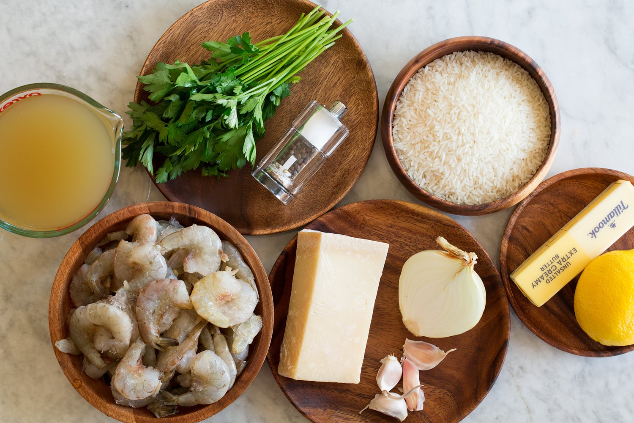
Query: In terms of depth, which comes first from the camera: the raw shrimp seen at (160, 309) or the garlic clove seen at (423, 354)?
Result: the raw shrimp
Query: longest dimension the fresh parsley bunch
Result: 0.191 m
Query: What would a ruler say the glass pepper grinder is, lengthwise?
Result: 0.089 m
Query: How wide must the gripper open to fit around the wooden bowl of rice seen at (471, 125)?
Result: 0.137 m
Query: How far is the garlic clove seen at (423, 354) from the fresh parsley bunch seen at (220, 100)?
Result: 0.250 m
Query: Can I get the width of the raw shrimp seen at (160, 309)?
Result: 0.028 m
Query: How wide is the glass pepper grinder where the fingers would close on it?
Result: 0.038 m
